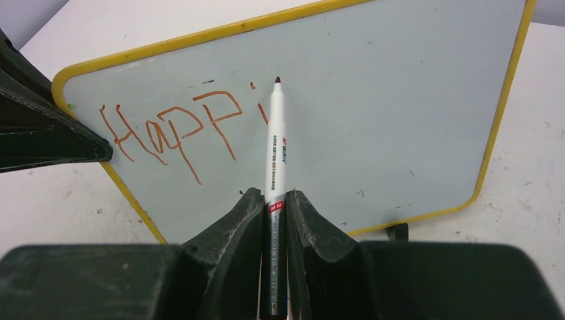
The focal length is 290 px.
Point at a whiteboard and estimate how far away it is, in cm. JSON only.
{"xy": [391, 67], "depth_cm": 18.4}
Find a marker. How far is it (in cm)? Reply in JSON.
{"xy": [273, 266], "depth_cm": 10.9}
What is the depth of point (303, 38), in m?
0.168
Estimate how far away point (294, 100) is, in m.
0.191
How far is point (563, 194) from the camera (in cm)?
29.3
